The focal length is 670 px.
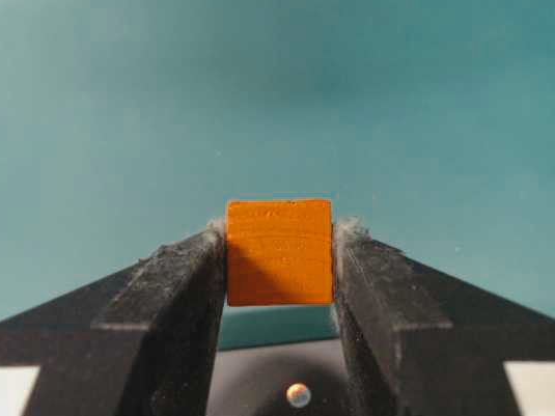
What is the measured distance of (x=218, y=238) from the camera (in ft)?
0.468

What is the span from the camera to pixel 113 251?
0.330 m

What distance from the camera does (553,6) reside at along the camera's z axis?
33.3 cm

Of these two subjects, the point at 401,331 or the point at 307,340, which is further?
the point at 307,340

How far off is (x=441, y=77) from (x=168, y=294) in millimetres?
260

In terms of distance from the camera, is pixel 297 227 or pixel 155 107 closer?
pixel 297 227

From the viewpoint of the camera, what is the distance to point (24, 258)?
0.330 meters

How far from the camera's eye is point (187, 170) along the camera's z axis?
33.2 cm

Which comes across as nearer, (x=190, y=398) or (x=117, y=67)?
(x=190, y=398)

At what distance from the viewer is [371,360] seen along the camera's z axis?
0.123m

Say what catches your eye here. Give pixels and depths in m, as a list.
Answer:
- block (280, 252): 0.139 m

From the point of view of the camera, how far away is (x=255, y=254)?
0.140m

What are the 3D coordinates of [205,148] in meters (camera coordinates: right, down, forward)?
(-0.035, -0.029, 0.332)

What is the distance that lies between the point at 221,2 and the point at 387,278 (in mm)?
253

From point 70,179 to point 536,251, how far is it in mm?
231

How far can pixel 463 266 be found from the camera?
1.075 ft

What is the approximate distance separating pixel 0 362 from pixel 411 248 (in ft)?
0.879

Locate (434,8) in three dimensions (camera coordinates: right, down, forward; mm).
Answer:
(78, -99, 334)
